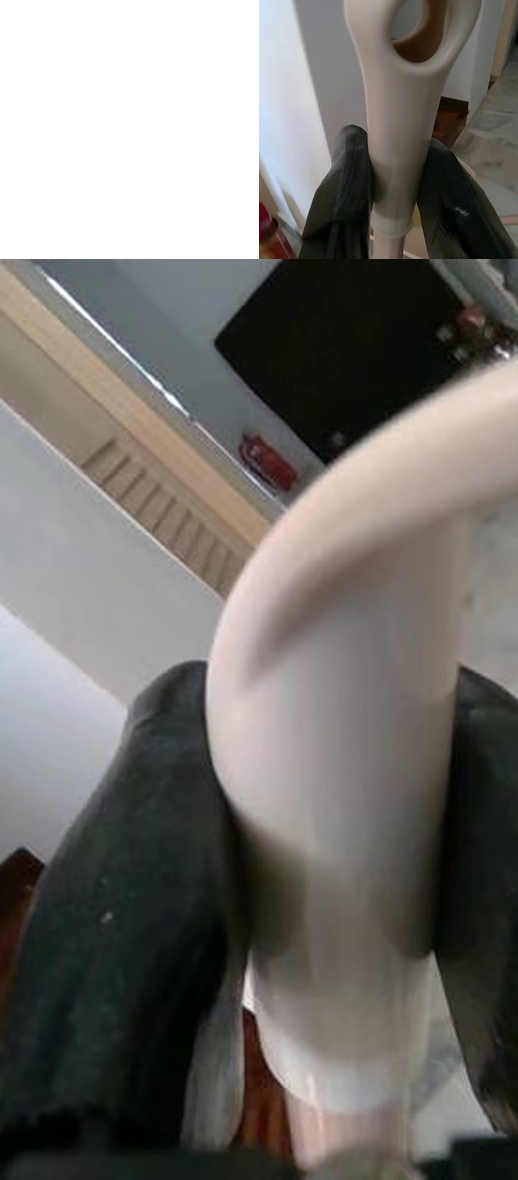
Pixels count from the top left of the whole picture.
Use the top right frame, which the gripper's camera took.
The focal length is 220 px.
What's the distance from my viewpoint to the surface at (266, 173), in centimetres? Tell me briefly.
The surface at (266, 173) is at a depth of 76.4 centimeters.
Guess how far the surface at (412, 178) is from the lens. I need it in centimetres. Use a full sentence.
The surface at (412, 178) appears at a camera distance of 7.7 centimeters.
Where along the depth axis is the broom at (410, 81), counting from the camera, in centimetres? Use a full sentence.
The distance between the lens and the broom at (410, 81) is 5.6 centimeters.
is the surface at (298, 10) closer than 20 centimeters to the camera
no
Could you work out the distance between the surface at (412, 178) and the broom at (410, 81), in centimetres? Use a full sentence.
The 3D distance between the surface at (412, 178) and the broom at (410, 81) comes to 3.6 centimeters.
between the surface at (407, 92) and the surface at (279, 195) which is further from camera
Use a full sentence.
Between the surface at (407, 92) and the surface at (279, 195), the greater distance from the camera belongs to the surface at (279, 195).
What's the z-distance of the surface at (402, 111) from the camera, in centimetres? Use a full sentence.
The image puts the surface at (402, 111) at a depth of 6.0 centimeters.
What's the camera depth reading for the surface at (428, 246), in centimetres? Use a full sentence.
The range from the camera to the surface at (428, 246) is 7.4 centimeters.
